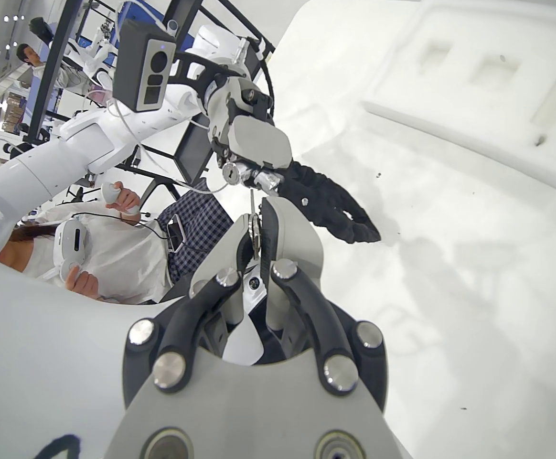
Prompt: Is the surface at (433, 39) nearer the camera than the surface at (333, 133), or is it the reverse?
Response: Should be the surface at (433, 39).

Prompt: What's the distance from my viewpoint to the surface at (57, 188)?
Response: I'd estimate 366 mm.

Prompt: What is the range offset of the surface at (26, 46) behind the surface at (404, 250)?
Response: 1726 mm more distance.

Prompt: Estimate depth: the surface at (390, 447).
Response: The depth is 51 mm.

